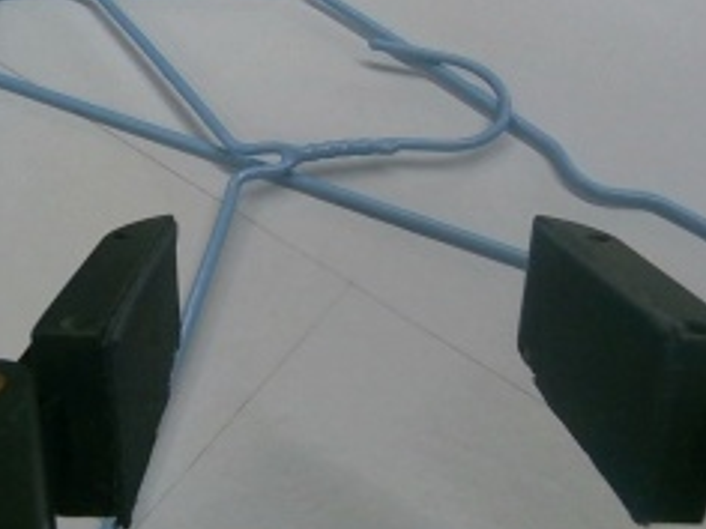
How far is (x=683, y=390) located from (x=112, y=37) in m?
0.253

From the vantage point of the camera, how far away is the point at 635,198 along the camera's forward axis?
0.709 feet

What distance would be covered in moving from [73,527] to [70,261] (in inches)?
3.16

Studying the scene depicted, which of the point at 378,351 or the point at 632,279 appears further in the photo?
the point at 378,351

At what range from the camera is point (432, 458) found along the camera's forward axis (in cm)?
16.9

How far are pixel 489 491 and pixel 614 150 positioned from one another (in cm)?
12.8

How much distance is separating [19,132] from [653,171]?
0.223 metres

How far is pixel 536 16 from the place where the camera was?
273 mm

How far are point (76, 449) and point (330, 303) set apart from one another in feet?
0.411

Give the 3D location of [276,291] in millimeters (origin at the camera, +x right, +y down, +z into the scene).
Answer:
(-23, 8, 194)

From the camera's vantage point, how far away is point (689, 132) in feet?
0.776

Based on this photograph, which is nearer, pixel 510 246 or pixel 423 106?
pixel 510 246

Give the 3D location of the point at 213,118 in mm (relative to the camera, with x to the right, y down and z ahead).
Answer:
(-50, -53, 229)

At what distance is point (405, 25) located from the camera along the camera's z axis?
0.267m

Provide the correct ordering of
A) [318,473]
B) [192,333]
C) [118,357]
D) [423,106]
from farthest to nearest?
[423,106] → [192,333] → [318,473] → [118,357]

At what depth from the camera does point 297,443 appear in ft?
0.555

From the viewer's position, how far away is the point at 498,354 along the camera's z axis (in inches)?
7.32

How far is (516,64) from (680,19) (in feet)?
0.252

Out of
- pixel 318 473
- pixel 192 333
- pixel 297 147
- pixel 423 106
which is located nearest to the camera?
pixel 318 473

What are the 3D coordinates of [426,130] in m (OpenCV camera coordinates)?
(0.026, -0.048, 0.234)

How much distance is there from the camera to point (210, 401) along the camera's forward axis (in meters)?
0.174

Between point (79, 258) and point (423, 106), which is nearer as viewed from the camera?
point (79, 258)

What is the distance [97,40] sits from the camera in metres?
0.257
